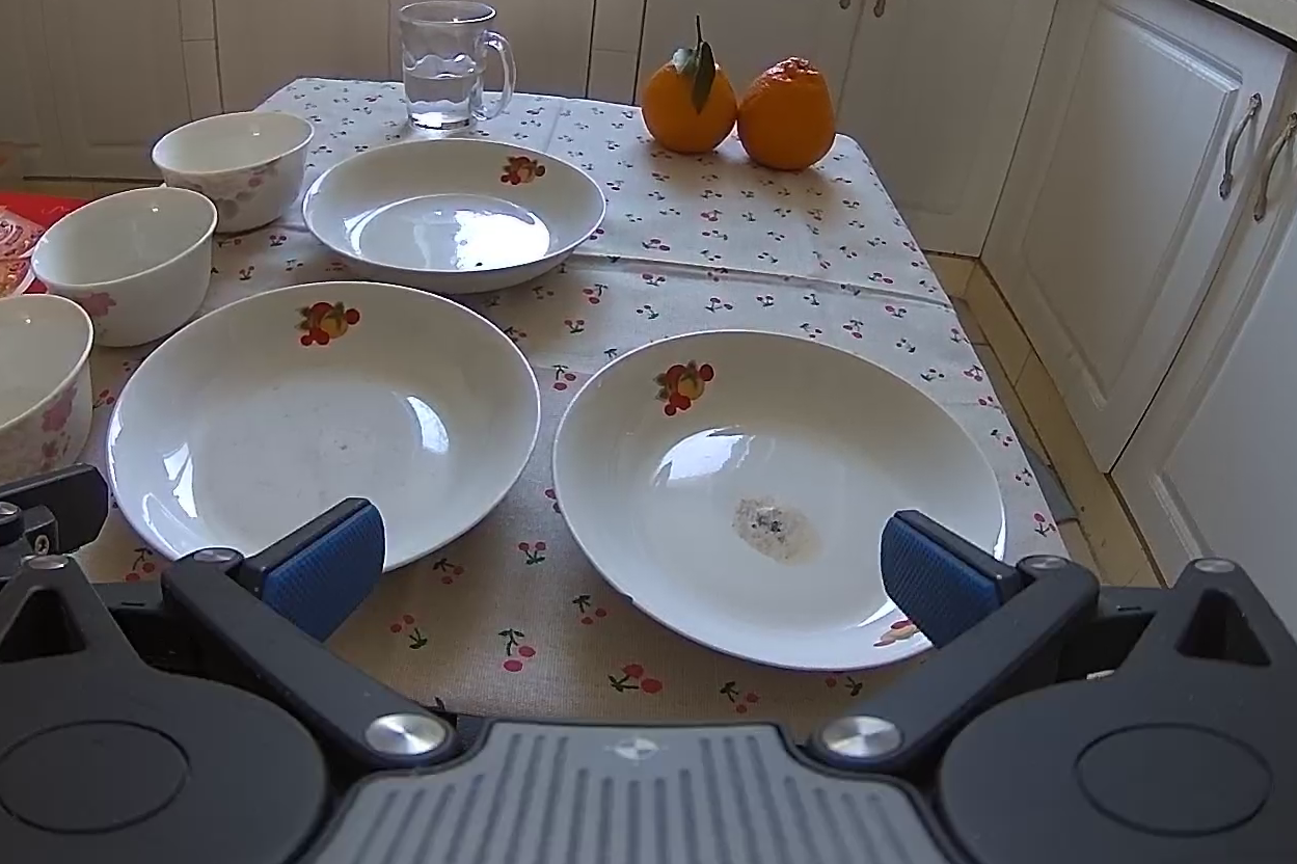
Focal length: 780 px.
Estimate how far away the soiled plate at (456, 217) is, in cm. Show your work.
Actual span ≈ 18.0 cm
Edge pixels: (304, 215), (603, 215)
Span in the image = 603 − 304 = 299 px
Depth = focal length × actual span ÷ span in the image = 780 × 18.0 ÷ 299 = 47.0 cm
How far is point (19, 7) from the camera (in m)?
1.185
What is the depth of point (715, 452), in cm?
33.6
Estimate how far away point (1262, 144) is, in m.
0.683
